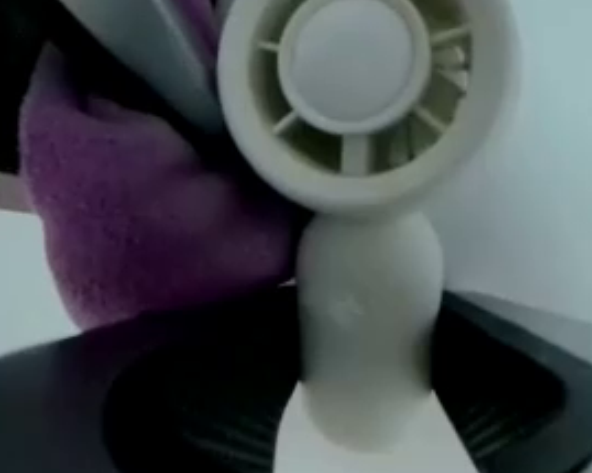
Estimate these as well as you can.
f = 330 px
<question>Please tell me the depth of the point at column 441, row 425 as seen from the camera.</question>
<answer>5.4 in</answer>
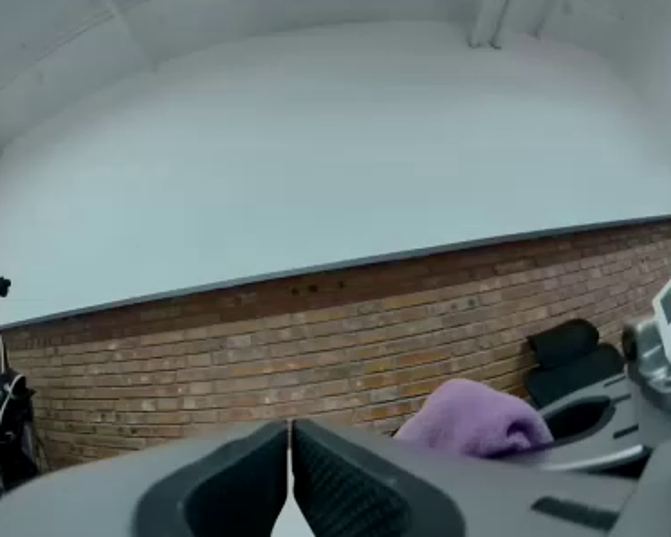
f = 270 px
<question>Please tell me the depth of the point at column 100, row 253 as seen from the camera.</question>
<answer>37.8 in</answer>
